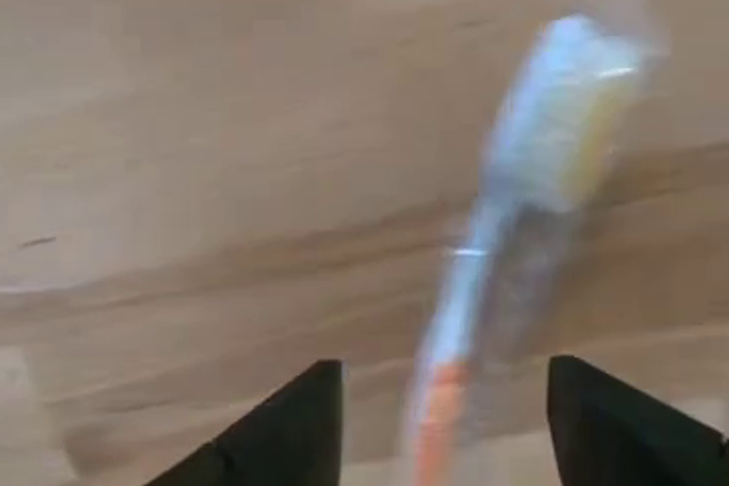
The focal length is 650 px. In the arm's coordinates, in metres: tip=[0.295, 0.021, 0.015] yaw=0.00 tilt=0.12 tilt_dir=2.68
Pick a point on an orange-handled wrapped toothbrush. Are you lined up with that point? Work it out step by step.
Orange-handled wrapped toothbrush: at (456, 310)
Spot straight below the gripper: (460, 317)
Offset right in the picture: about 0.000 m
Offset up in the picture: about 0.001 m
Picture right, in the arm's axes = (cos(yaw), sin(yaw)) = (cos(0.00), sin(0.00)) = (1.000, 0.000)
Picture up, in the arm's axes = (-sin(yaw), cos(yaw)) = (0.000, 1.000)
Move = offset right * picture right + offset up * picture up = 0.000 * (1.000, 0.000) + 0.001 * (0.000, 1.000) = (0.000, 0.001) m
Goal = tip + move = (0.295, 0.021) + (0.000, 0.001) = (0.295, 0.022) m
Length of the move = sqrt(0.000^2 + 0.001^2) = 0.001 m
Lined up (within 0.02 m)? 0.001 < 0.02, so yes
